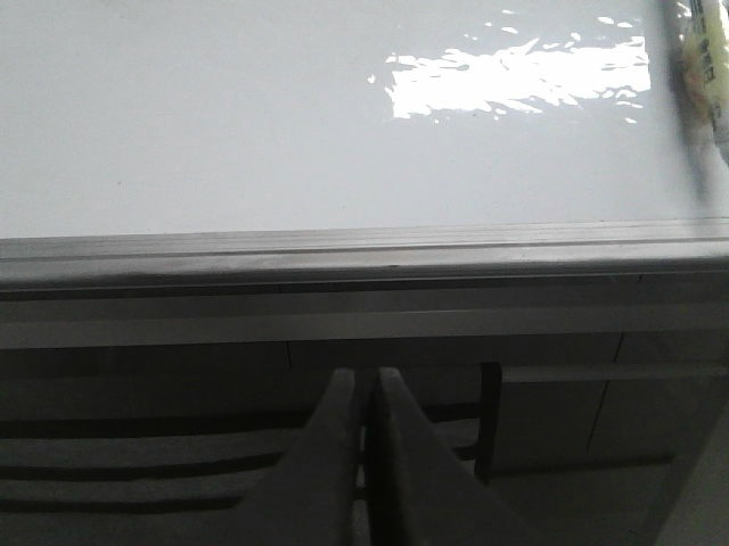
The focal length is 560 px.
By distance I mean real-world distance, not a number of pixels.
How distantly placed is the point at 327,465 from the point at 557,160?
19.9cm

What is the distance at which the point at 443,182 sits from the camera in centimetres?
24.3

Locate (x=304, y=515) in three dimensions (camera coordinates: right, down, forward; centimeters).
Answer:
(-0.7, 3.1, 6.5)

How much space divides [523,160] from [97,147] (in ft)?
0.62

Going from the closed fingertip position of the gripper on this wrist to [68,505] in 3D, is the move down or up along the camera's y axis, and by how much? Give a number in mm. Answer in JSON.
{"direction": "down", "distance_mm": 136}

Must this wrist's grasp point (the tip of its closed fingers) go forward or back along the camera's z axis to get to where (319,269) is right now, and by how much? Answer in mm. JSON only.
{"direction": "forward", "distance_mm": 112}

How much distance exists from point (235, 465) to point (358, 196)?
206mm

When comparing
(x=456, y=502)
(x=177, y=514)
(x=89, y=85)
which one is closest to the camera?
(x=456, y=502)

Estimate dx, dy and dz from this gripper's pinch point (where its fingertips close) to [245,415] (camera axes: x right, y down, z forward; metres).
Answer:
(-0.069, 0.063, 0.212)

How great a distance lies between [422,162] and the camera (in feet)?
0.81

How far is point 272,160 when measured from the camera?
0.819 feet

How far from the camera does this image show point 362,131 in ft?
0.83

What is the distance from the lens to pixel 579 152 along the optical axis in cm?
24.3

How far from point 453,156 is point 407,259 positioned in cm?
5.3

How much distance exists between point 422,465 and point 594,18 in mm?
249

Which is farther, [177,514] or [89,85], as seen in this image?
[177,514]

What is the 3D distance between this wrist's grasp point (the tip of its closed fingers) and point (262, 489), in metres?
0.05

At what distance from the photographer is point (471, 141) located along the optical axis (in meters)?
0.25

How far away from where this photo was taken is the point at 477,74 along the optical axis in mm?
257

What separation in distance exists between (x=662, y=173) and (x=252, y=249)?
0.17 metres

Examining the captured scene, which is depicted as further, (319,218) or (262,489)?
(319,218)

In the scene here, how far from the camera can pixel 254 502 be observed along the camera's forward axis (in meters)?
0.07

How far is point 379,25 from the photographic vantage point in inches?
10.47

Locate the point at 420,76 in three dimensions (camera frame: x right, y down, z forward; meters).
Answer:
(0.026, -0.080, 0.259)

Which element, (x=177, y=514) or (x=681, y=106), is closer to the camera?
(x=681, y=106)

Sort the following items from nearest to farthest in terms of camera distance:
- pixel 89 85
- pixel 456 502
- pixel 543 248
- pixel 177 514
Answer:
pixel 456 502 → pixel 543 248 → pixel 89 85 → pixel 177 514

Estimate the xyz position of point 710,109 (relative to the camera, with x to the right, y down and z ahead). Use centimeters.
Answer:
(14.6, -6.0, 24.1)
